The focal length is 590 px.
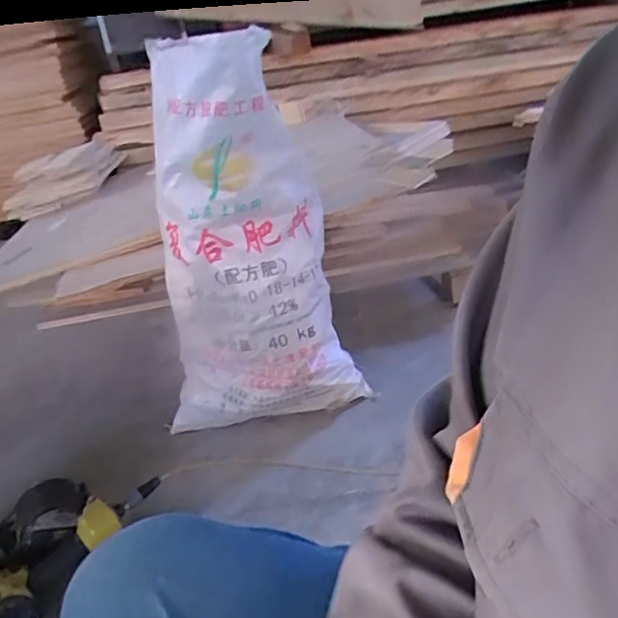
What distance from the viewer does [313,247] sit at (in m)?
1.238

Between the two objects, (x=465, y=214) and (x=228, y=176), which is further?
(x=465, y=214)

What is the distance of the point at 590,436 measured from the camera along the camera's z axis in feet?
0.658

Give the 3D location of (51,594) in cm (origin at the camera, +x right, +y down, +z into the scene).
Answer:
(-42.0, 46.5, 95.8)

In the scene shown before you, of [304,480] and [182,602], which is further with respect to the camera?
[304,480]

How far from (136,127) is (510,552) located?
8.650ft

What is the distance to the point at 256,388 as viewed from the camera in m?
1.295

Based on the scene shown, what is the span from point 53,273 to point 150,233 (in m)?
0.268

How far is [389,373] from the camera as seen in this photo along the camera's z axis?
4.946ft

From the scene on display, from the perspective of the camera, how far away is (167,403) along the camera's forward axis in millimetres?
1679

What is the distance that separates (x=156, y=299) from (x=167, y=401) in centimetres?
30.5

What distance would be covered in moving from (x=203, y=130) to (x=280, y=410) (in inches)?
25.07

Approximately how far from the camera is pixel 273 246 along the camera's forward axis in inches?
46.34

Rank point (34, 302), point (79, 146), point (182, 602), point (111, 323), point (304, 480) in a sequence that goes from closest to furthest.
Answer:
1. point (182, 602)
2. point (304, 480)
3. point (34, 302)
4. point (111, 323)
5. point (79, 146)

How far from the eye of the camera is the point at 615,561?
196mm

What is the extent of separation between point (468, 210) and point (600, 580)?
1739 millimetres

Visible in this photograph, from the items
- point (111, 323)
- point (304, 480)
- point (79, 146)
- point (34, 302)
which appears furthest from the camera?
point (79, 146)

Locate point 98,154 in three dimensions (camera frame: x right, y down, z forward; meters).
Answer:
(-0.882, -0.644, 2.459)

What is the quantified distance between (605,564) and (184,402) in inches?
50.87

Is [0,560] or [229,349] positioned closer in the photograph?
[0,560]

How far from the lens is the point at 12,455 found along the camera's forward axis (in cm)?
140.5

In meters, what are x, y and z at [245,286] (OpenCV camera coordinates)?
(-0.125, -0.046, 1.167)

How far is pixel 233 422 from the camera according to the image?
4.628 feet
